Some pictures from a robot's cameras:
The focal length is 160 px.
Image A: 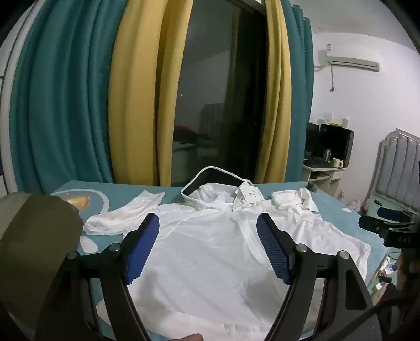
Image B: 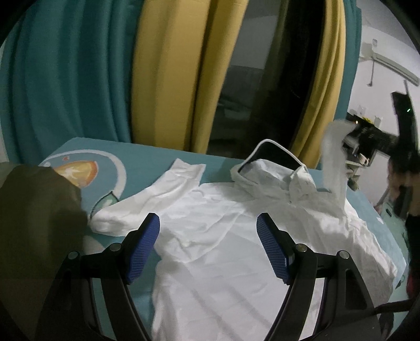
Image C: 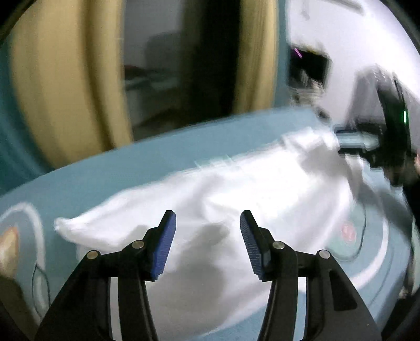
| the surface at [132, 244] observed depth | 7.3 cm |
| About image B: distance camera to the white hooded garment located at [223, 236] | 25.6 cm |
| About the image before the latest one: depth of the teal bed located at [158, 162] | 39.1 cm |
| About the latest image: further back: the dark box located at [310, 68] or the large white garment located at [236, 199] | The dark box |
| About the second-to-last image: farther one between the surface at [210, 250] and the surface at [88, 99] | The surface at [88, 99] |
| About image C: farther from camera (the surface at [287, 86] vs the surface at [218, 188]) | The surface at [287, 86] |
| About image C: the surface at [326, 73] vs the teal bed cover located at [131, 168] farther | The surface at [326, 73] |
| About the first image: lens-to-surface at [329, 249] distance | 30.0 cm |
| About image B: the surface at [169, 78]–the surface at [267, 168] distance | 37.6 cm |
